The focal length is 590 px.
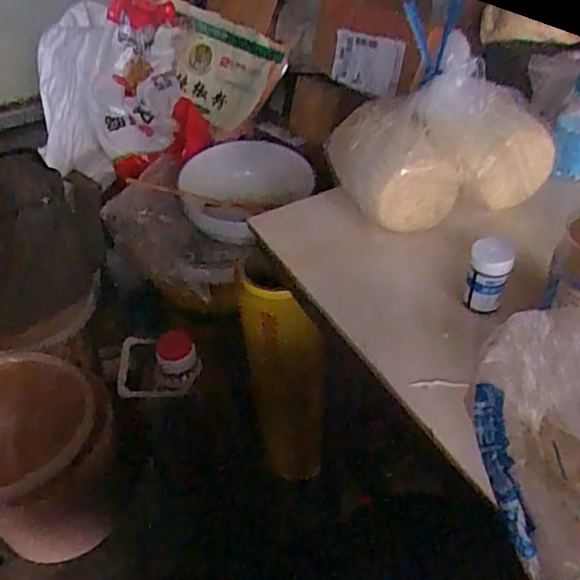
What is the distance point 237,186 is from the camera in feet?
2.880

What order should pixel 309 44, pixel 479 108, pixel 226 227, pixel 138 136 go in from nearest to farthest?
pixel 479 108 < pixel 226 227 < pixel 138 136 < pixel 309 44

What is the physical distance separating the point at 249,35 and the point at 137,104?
0.182 meters

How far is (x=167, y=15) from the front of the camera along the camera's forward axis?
821mm

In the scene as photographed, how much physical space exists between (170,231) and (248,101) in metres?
0.266

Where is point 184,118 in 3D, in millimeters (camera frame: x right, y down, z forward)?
(-147, -239, 823)

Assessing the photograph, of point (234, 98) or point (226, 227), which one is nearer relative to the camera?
point (226, 227)

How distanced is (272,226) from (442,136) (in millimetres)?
172

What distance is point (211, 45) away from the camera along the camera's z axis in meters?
0.854

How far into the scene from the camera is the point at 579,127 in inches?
21.97

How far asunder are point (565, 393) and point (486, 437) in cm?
6.8

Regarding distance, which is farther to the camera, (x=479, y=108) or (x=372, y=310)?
(x=372, y=310)

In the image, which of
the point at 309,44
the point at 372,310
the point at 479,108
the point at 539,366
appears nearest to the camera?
the point at 539,366

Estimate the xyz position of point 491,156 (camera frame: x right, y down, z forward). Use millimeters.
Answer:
(172, -114, 507)

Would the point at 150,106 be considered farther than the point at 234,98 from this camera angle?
No

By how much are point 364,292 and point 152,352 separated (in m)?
0.278

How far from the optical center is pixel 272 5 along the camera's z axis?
1047 millimetres

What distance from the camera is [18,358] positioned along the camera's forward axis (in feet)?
2.566

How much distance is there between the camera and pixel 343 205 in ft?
1.764

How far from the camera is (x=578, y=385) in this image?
319mm

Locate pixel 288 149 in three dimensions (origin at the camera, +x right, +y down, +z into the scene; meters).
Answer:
(-0.002, -0.199, 0.837)

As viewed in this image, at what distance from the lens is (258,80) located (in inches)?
34.07

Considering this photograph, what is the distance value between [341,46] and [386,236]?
389mm
